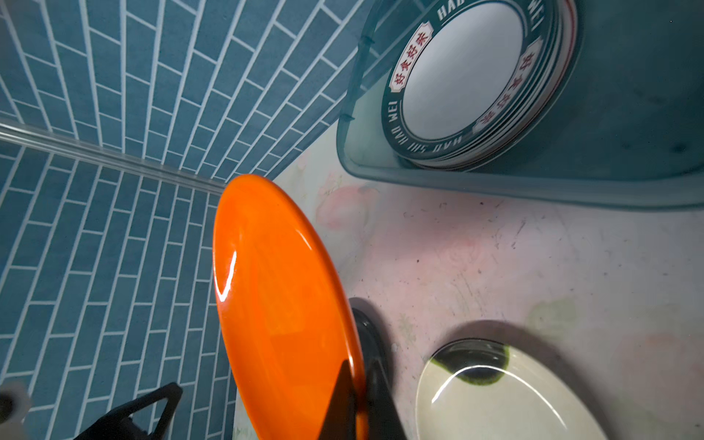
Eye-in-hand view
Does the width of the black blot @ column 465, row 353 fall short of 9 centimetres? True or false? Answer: True.
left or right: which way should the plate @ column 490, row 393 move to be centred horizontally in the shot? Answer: Left.
